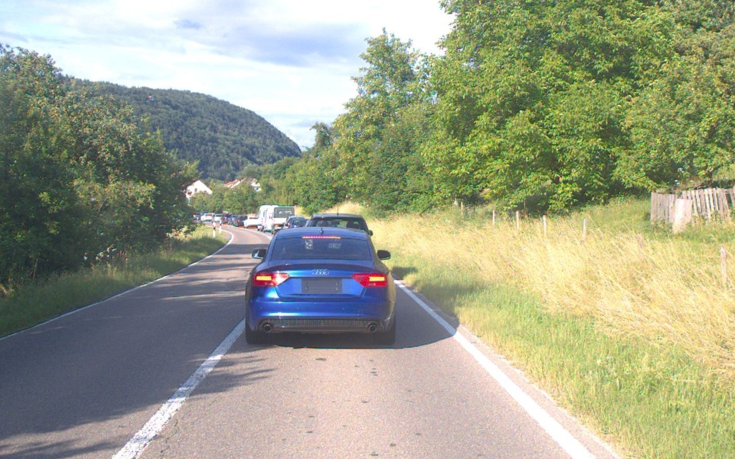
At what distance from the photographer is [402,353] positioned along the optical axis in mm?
9695

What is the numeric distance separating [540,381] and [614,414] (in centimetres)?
172

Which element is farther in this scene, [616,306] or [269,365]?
[616,306]

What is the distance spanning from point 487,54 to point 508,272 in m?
14.3

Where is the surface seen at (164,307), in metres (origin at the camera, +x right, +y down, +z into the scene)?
(-3.48, 1.27, 14.63)

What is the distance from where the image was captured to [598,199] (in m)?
33.6

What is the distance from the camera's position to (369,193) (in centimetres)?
6686

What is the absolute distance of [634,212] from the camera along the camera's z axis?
27.7m

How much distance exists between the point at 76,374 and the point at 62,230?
12882mm

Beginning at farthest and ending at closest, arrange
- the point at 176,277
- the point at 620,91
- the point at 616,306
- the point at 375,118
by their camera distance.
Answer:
1. the point at 375,118
2. the point at 620,91
3. the point at 176,277
4. the point at 616,306

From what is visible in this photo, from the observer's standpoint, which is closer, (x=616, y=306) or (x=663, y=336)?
(x=663, y=336)

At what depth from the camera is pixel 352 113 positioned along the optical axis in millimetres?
66080

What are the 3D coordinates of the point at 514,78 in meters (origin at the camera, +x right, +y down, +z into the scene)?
(5.01, -4.90, 28.80)

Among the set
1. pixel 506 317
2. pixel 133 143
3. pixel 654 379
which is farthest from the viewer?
pixel 133 143

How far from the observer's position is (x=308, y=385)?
7.84 m

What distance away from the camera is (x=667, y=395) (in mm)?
6763

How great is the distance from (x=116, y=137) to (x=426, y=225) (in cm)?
1785

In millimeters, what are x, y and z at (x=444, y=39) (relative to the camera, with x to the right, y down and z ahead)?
(3309, -7732, 36101)

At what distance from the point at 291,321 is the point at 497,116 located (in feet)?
76.3

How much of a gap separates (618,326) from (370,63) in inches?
2217

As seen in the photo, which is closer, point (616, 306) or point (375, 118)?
point (616, 306)

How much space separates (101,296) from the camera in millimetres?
16148

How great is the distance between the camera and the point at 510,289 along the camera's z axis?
16.0m
